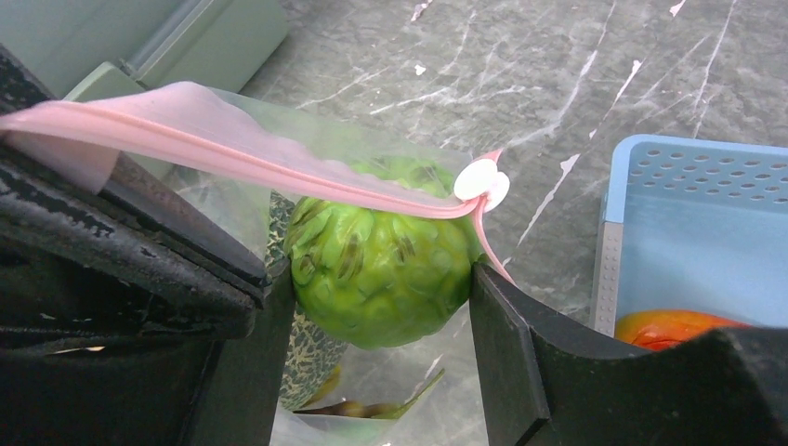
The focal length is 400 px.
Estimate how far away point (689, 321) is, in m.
0.270
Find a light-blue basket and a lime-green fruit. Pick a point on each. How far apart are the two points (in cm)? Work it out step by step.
Light-blue basket: pixel (693, 243), depth ≈ 31.9 cm
Lime-green fruit: pixel (381, 262), depth ≈ 11.9 cm
Gap across the image ≈ 23.9 cm
Depth gap = 31.9 - 11.9 = 20.0 cm
Straight-line distance = √(gap across the image² + depth gap²) = √(23.9² + 20.0²) = 31.2 cm
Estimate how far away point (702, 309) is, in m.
0.304
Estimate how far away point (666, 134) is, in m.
0.352
